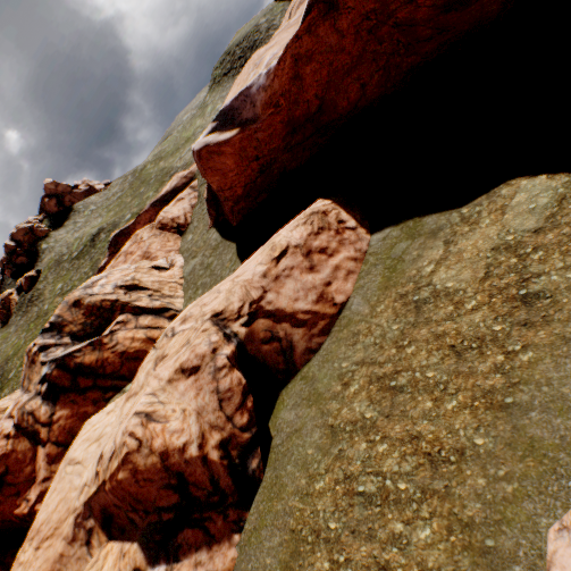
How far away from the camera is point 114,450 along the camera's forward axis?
12.7 m

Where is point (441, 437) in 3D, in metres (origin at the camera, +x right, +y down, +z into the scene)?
(3.87, 3.79, 8.87)

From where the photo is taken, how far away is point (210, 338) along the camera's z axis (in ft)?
45.2

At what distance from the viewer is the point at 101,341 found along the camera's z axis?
2148 centimetres

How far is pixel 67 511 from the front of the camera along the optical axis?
1461 cm

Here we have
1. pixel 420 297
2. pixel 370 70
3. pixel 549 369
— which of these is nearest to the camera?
pixel 549 369

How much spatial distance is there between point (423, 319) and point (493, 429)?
12.5 ft

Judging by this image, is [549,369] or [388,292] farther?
[388,292]

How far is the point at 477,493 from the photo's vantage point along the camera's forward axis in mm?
7722

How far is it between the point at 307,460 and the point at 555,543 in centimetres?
623

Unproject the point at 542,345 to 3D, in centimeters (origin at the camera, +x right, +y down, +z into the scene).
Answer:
(612, 145, 856)

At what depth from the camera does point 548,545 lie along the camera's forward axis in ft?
21.3

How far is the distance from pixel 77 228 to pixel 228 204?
169ft

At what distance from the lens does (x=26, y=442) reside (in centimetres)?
1977

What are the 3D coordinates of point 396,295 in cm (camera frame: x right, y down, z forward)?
(386, 37, 1255)

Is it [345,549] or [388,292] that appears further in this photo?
[388,292]

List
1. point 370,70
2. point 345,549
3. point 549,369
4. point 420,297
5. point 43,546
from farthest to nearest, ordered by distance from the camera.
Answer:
point 370,70, point 43,546, point 420,297, point 345,549, point 549,369

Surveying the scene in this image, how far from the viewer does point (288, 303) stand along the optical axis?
1436 centimetres

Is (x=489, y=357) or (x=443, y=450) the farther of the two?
(x=489, y=357)

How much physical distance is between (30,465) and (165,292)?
1241cm

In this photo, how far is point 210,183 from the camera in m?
23.5

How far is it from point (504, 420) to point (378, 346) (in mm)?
4307

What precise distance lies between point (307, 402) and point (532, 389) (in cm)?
663
